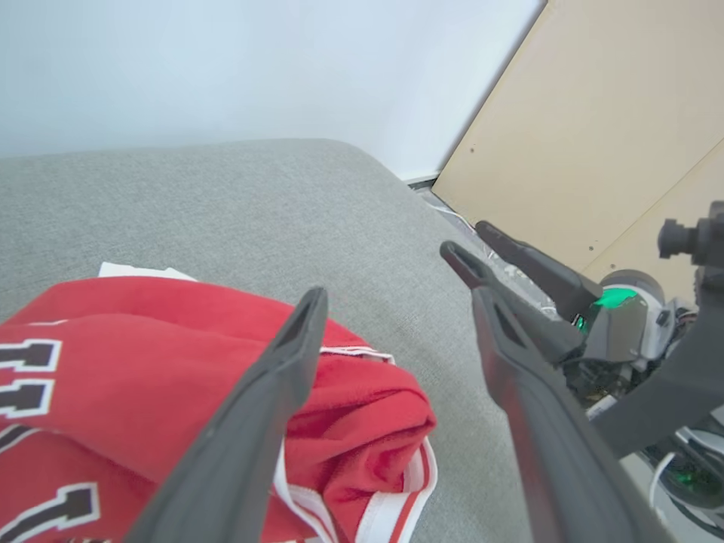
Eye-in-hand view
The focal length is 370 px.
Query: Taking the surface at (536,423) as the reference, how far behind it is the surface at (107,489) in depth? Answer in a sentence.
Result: The surface at (107,489) is 6.8 centimetres farther back.
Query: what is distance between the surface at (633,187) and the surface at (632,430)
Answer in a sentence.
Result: I get 108.1 centimetres.
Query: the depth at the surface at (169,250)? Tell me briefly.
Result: 26.6 centimetres or so.
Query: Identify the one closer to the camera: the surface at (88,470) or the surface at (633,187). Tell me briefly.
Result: The surface at (88,470), I think.
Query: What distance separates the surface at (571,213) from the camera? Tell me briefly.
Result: About 106.8 centimetres from the camera.
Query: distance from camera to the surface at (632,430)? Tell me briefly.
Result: Looks like 12.8 centimetres.
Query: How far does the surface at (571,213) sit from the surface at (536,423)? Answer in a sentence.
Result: The distance is about 119.0 centimetres.
